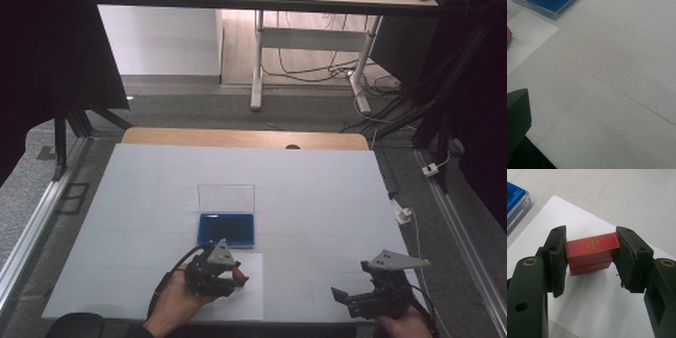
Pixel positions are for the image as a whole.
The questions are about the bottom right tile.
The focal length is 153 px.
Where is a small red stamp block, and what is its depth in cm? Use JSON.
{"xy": [592, 253], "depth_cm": 9.8}
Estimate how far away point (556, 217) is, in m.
0.15
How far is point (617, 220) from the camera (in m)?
0.16
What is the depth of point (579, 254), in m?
0.10
